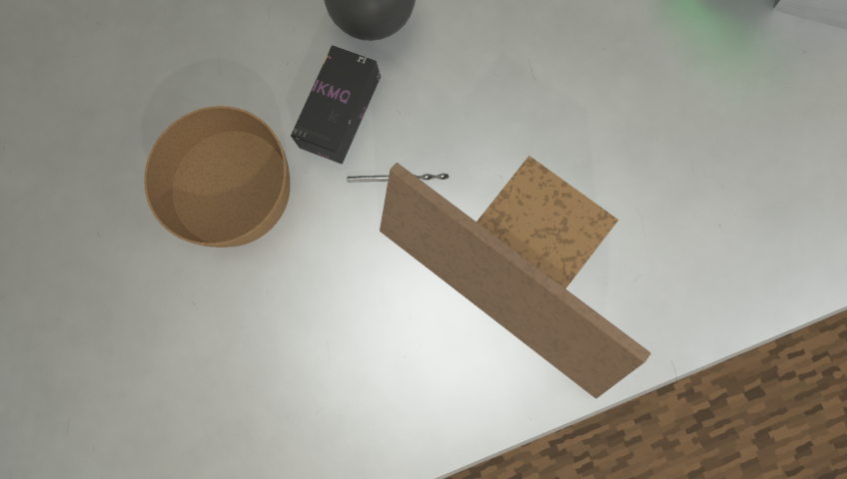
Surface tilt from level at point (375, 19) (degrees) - 63°
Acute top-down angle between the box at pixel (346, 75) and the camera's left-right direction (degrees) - 68°
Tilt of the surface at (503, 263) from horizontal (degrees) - 71°
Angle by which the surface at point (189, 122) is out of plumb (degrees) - 7°
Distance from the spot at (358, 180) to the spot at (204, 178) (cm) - 9.8 centimetres
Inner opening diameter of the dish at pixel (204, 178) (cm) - 8.3 centimetres
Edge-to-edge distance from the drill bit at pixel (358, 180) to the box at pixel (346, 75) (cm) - 0.9 centimetres
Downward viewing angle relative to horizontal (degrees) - 78°
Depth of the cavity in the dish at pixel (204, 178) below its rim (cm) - 2.9 centimetres
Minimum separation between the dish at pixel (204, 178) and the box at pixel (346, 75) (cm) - 0.7 centimetres
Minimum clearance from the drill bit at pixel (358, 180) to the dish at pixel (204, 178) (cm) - 3.5 centimetres
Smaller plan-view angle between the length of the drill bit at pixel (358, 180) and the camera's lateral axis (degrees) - 1°
